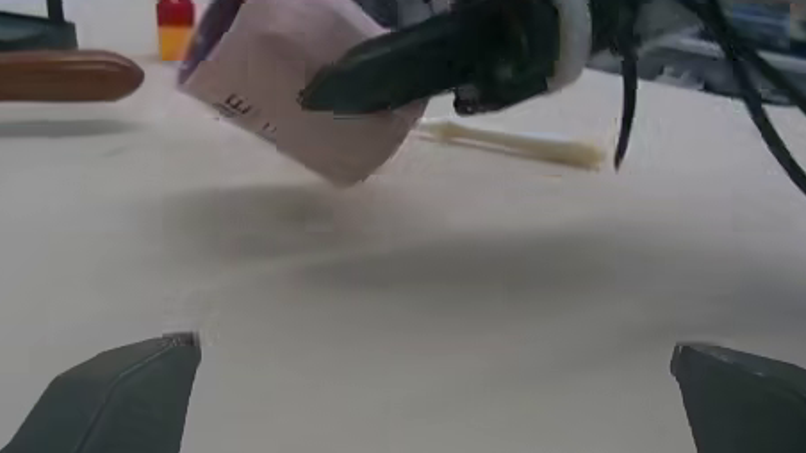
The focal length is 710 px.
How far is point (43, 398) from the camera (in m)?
0.072
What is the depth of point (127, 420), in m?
0.074
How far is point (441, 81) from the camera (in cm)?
31.6
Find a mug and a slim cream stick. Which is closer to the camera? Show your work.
Mug: pixel (298, 84), depth ≈ 32.1 cm
Slim cream stick: pixel (514, 147), depth ≈ 50.5 cm
Compare the depths: 32.1 < 50.5
Answer: mug
